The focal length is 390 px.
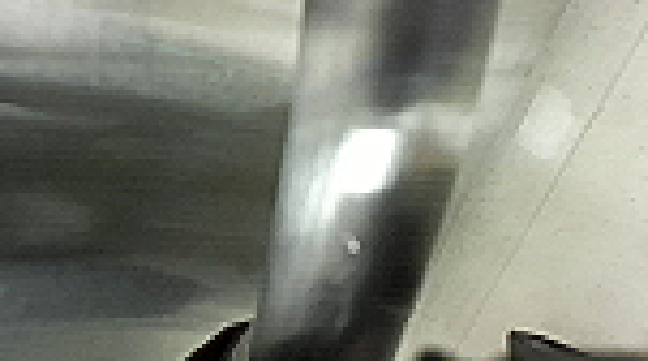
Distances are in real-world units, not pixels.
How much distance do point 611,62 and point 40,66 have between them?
81.3 centimetres

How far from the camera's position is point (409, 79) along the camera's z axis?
0.078 m

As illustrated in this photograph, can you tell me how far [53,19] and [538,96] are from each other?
76.4 centimetres

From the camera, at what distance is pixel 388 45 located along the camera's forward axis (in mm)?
75

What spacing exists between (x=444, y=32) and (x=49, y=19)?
0.461 ft

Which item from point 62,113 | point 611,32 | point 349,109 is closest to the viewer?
point 349,109

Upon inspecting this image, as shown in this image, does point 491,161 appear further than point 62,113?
Yes

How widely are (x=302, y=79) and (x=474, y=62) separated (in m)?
0.045

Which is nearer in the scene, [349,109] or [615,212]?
[349,109]

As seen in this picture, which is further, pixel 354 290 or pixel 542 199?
pixel 542 199

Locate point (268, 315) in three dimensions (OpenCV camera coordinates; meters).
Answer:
(-0.013, 0.032, 0.093)

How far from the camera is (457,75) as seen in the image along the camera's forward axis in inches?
3.37

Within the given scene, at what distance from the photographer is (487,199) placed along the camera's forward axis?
0.777 metres

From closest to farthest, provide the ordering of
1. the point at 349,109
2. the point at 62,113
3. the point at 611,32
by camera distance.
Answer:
1. the point at 349,109
2. the point at 62,113
3. the point at 611,32

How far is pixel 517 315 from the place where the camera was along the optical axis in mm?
786

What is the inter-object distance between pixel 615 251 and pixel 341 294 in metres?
0.818

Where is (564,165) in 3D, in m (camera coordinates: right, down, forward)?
(0.441, -0.028, 0.715)

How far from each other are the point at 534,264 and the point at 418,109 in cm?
80.5

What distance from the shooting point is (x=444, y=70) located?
8.2cm

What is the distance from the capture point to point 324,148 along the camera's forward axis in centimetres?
8.2

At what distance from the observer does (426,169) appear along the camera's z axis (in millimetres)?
86

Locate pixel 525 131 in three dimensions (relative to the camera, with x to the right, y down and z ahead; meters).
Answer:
(0.381, -0.094, 0.734)

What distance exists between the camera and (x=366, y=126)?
0.260ft
